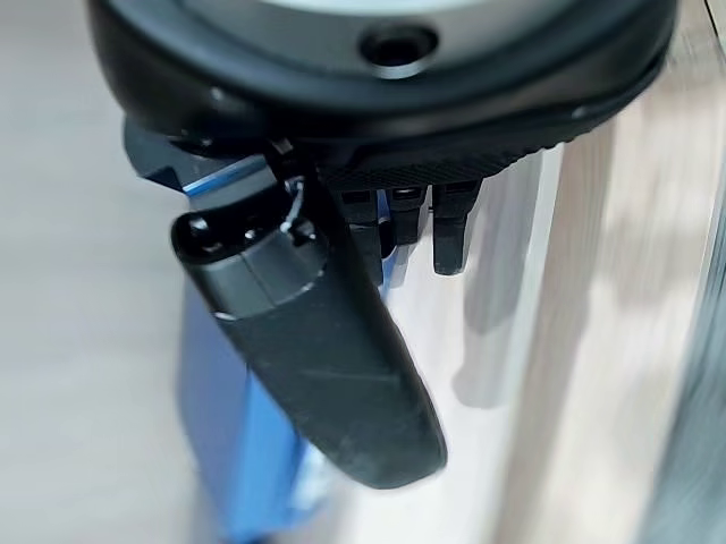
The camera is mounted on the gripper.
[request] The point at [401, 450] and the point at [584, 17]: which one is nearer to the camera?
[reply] the point at [584, 17]
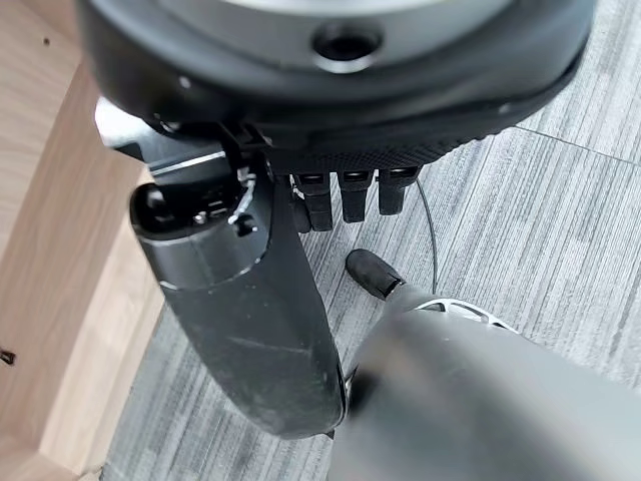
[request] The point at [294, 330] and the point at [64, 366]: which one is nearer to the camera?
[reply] the point at [294, 330]
